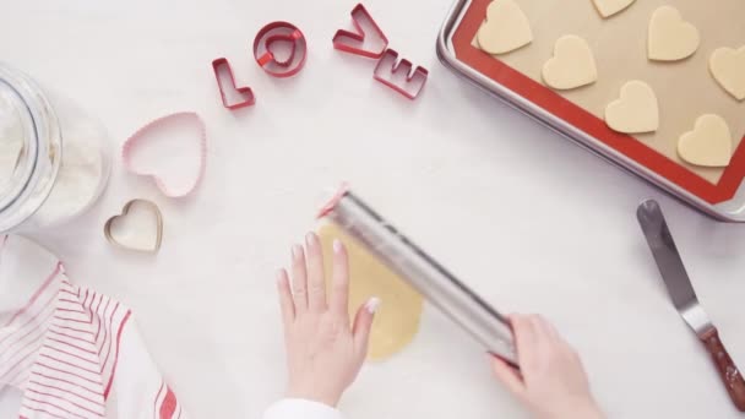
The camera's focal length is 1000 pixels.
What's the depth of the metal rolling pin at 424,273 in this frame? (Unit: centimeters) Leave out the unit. 97.0
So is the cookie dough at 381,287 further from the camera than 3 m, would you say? nope
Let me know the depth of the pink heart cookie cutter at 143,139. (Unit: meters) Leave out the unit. 1.058
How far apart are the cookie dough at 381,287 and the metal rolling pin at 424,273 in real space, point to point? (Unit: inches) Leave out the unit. 3.6
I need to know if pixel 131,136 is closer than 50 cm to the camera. nope
